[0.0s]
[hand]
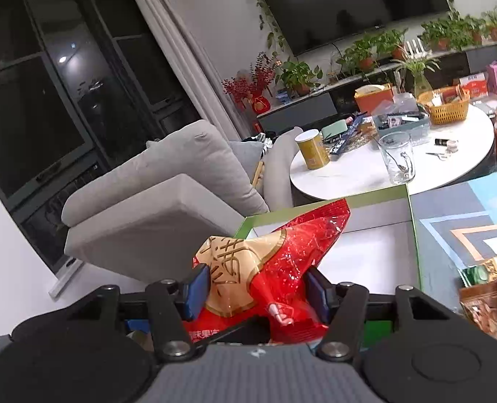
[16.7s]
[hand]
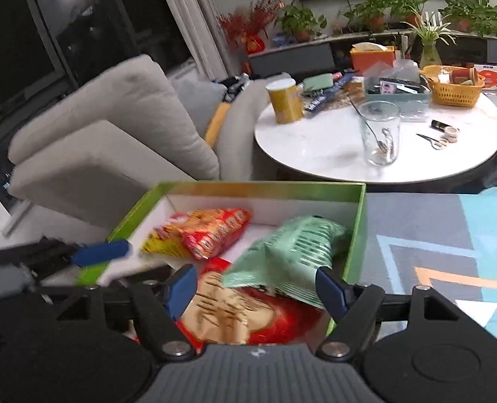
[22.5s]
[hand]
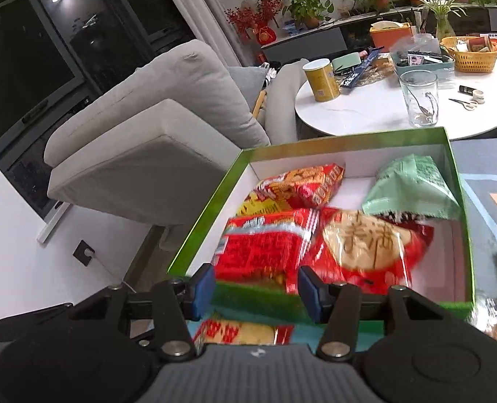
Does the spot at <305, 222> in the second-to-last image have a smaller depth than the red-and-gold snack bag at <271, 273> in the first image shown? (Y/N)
N
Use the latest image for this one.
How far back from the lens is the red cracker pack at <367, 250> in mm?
197mm
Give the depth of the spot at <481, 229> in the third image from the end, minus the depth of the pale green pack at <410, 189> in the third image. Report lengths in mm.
64mm
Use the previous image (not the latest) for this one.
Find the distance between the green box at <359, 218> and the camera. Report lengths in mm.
202mm
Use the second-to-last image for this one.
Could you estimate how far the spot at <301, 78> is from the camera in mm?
1962mm
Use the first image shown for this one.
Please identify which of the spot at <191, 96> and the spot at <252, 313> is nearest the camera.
the spot at <252, 313>
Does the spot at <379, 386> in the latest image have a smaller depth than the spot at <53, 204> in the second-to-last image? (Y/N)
Y
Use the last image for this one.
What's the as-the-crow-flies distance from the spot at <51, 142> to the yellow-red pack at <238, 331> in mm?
713mm
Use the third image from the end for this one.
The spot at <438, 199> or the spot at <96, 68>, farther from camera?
the spot at <96, 68>
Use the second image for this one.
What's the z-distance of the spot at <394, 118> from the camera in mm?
416mm
